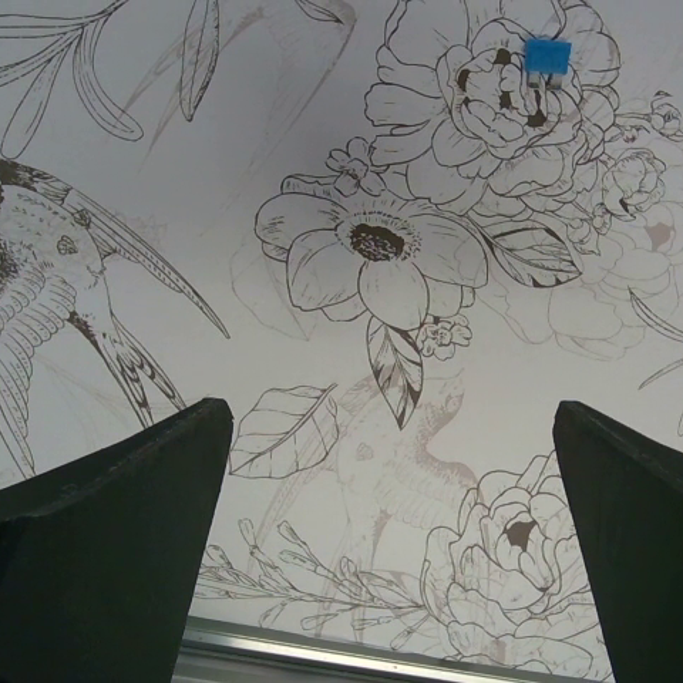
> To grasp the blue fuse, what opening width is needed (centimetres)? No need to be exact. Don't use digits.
Two centimetres
